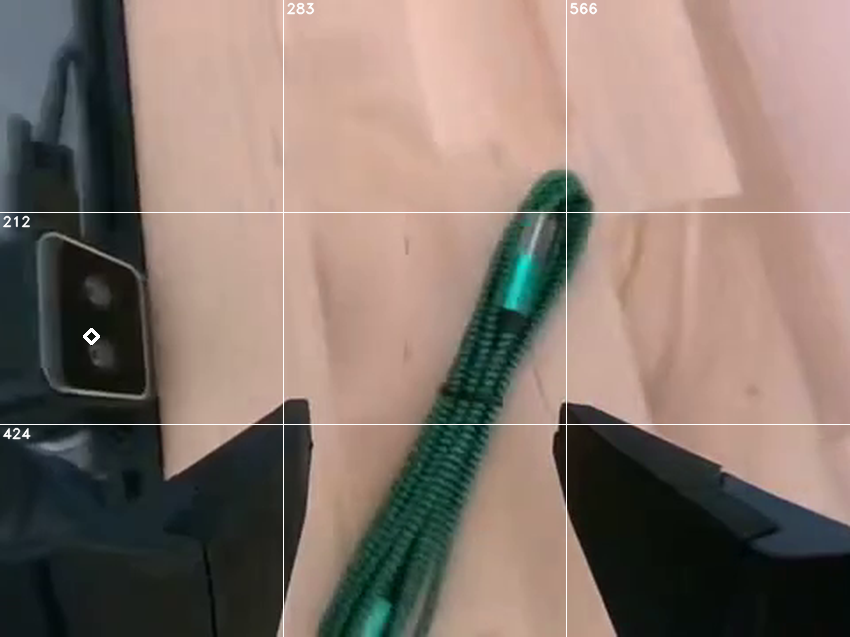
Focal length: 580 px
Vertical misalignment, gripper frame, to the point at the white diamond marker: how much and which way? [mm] up: 2 mm
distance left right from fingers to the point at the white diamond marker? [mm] left: 84 mm
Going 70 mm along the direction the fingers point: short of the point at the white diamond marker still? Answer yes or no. no
